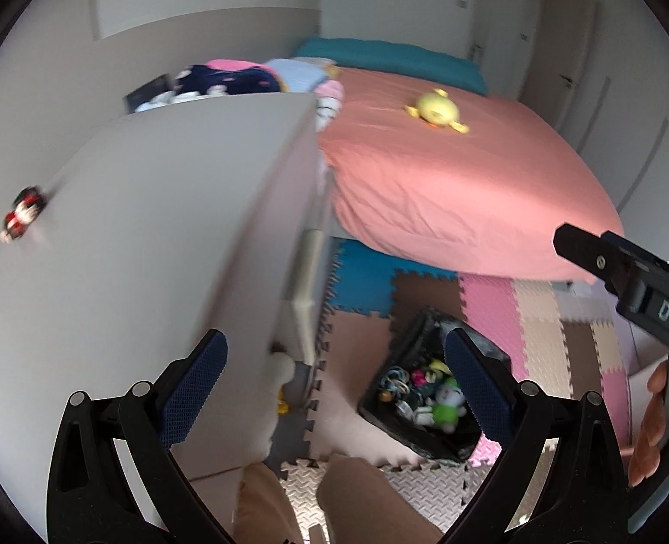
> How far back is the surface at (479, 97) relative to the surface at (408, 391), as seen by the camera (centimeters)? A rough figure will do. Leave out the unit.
60
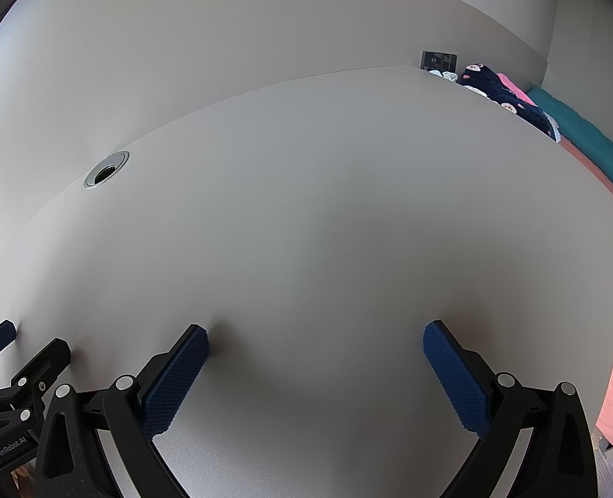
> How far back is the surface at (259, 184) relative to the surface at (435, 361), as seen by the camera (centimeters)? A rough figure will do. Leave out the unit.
9
